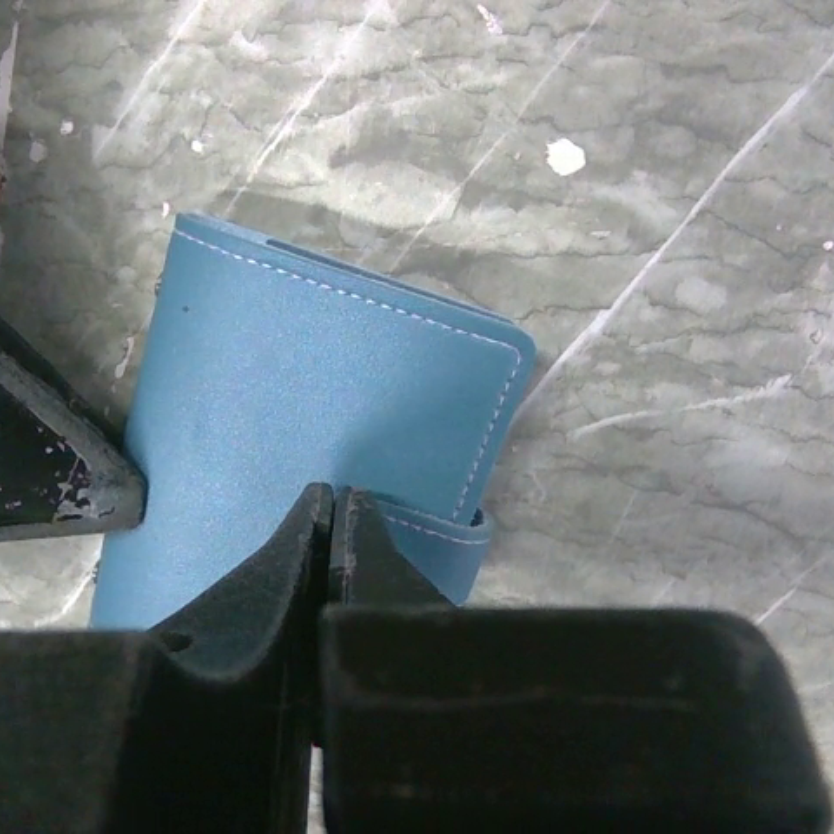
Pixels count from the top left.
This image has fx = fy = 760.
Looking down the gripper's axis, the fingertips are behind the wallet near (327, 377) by 2.1 centimeters.
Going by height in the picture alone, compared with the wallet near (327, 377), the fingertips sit lower.
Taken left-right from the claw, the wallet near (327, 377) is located 0.3 centimeters left.
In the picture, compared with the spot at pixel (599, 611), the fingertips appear higher.
